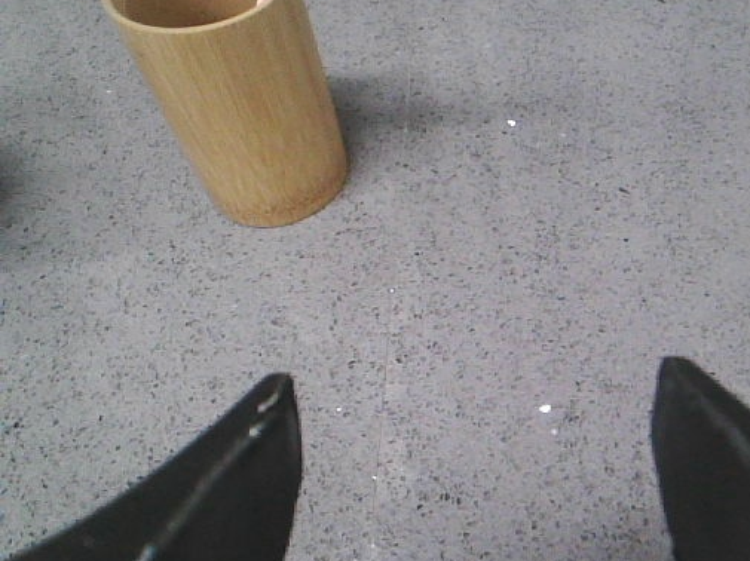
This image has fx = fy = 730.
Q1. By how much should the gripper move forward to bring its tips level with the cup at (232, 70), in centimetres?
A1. 20.7

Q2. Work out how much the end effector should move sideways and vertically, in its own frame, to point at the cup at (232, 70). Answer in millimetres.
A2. left 103; up 22

